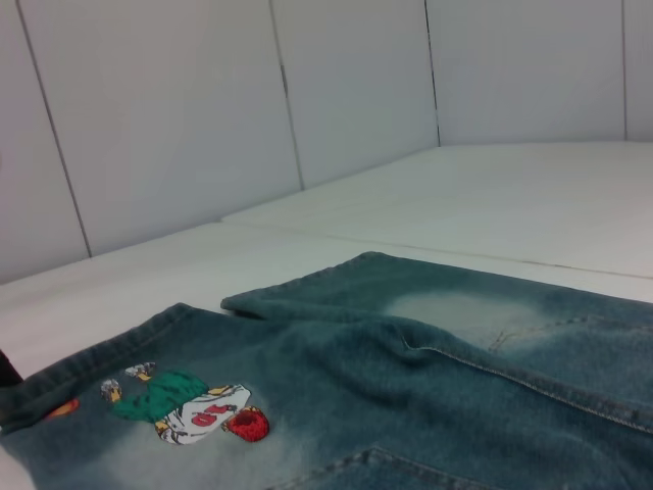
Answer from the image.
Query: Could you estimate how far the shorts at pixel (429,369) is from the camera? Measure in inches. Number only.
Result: 14.3
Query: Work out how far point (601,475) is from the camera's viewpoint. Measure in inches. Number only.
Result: 10.5
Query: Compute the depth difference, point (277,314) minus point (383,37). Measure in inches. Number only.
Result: -26.5
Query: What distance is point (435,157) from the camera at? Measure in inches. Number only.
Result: 47.9
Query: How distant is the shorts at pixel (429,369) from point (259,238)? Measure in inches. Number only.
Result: 20.0
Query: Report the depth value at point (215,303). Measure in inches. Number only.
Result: 24.3
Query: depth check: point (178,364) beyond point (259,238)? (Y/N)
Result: N
